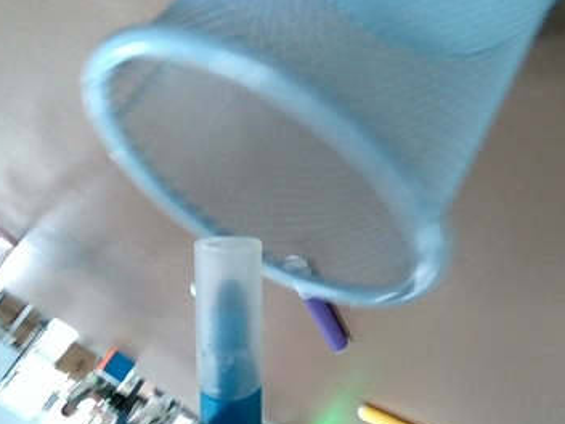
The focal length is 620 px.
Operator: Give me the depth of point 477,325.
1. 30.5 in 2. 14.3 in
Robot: 2
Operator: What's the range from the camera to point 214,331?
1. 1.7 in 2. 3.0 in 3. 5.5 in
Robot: 3
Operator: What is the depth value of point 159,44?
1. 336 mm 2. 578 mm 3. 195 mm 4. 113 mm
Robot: 4
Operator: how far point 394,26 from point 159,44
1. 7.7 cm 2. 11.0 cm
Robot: 2
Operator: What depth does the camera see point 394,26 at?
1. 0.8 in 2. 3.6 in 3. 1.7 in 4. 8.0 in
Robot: 4
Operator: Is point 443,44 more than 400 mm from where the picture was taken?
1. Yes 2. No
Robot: 2
